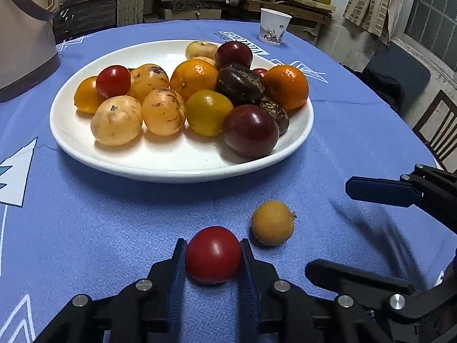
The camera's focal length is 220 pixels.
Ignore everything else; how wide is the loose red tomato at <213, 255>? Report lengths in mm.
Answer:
Maybe 29 millimeters.
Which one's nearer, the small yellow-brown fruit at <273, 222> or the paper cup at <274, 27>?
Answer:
The small yellow-brown fruit is closer.
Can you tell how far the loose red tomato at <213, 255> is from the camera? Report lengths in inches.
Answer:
4.0 inches, roughly.
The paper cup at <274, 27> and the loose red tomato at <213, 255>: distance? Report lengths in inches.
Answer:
approx 19.2 inches
